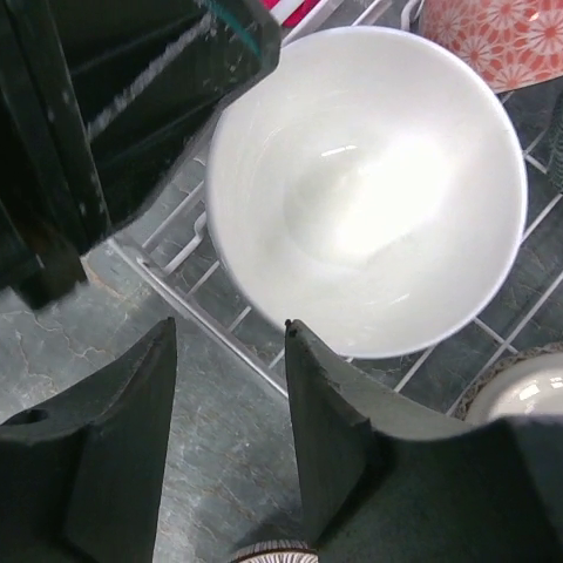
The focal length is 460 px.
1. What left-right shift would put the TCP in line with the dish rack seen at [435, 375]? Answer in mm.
Around 116 mm to the right.
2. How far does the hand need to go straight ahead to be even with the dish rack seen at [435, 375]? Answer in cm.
Roughly 4.1 cm ahead of the tips.
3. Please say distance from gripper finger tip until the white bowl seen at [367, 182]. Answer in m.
0.095 m.
